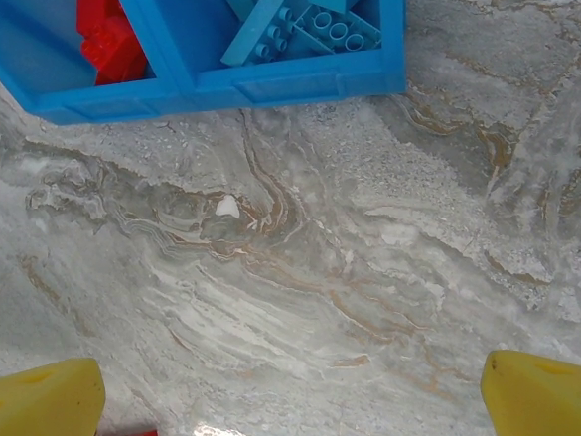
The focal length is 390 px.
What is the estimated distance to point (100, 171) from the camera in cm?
35.9

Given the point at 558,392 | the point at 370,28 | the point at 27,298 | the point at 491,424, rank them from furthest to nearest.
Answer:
the point at 27,298, the point at 370,28, the point at 491,424, the point at 558,392

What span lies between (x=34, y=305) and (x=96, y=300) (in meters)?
0.074

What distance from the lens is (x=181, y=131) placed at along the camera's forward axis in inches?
13.31

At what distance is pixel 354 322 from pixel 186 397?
144 millimetres

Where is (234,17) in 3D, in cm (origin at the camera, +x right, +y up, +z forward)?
(-4.7, 16.9, 32.8)

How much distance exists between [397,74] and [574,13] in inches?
5.19

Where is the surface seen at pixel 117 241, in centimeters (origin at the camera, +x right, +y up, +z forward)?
(-15.2, -2.1, 33.9)

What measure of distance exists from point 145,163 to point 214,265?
0.116 m

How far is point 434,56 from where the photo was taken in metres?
0.281

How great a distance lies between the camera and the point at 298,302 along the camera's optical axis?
0.280 meters

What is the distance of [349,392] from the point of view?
259 mm

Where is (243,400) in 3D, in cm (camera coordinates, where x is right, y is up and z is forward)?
(-3.4, -13.4, 28.0)

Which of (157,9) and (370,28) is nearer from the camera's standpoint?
(157,9)

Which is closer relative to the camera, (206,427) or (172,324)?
(206,427)

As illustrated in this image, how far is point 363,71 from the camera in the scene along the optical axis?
0.234 metres

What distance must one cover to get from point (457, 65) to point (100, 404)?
28.9 centimetres

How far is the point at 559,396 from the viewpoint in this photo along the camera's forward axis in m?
0.068

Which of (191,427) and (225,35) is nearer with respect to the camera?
(191,427)

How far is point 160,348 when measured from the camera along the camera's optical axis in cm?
30.8

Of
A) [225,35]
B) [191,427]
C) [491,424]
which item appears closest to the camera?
[491,424]

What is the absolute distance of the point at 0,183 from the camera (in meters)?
0.398

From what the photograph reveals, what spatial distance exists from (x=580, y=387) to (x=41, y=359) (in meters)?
0.403
